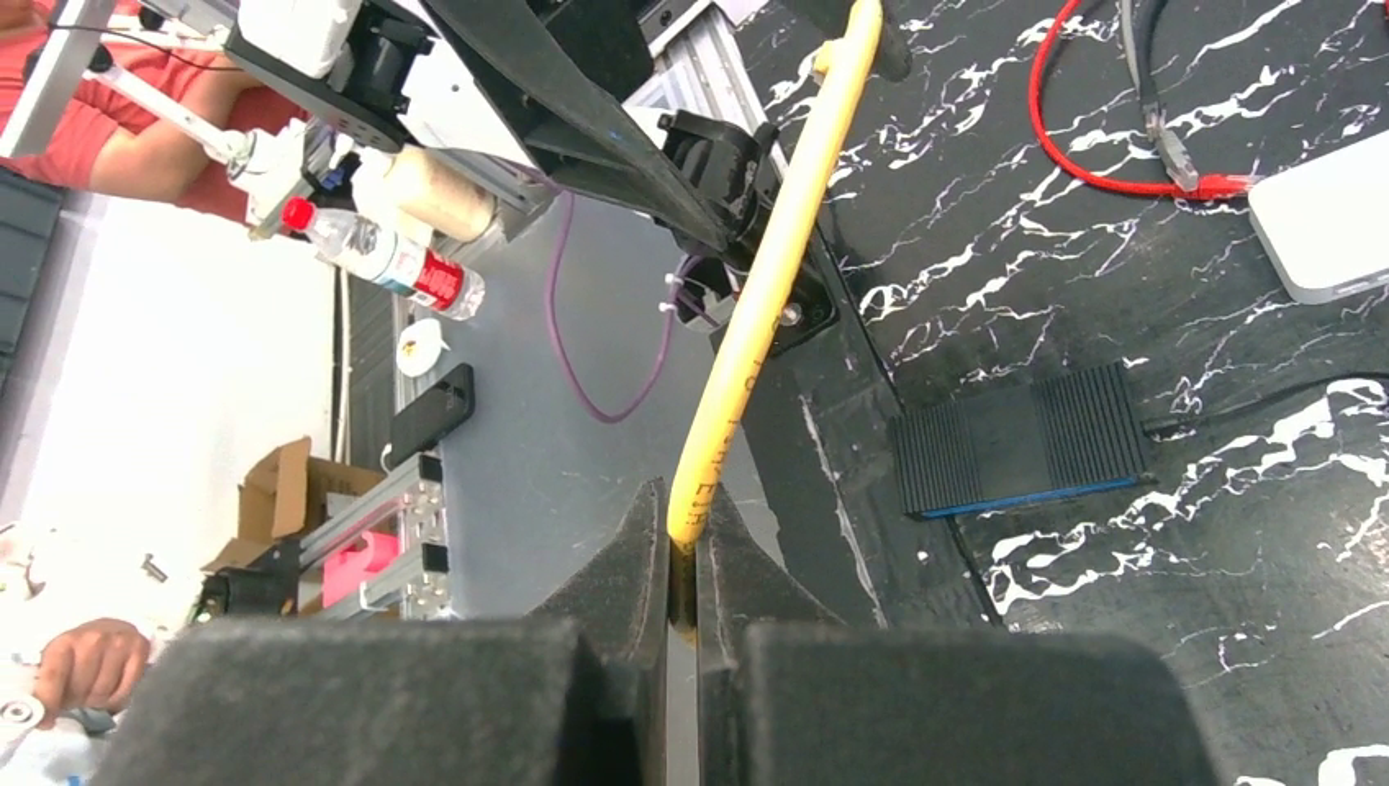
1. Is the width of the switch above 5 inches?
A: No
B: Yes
A
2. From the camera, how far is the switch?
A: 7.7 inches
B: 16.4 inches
B
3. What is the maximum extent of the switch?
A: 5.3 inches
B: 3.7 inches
A
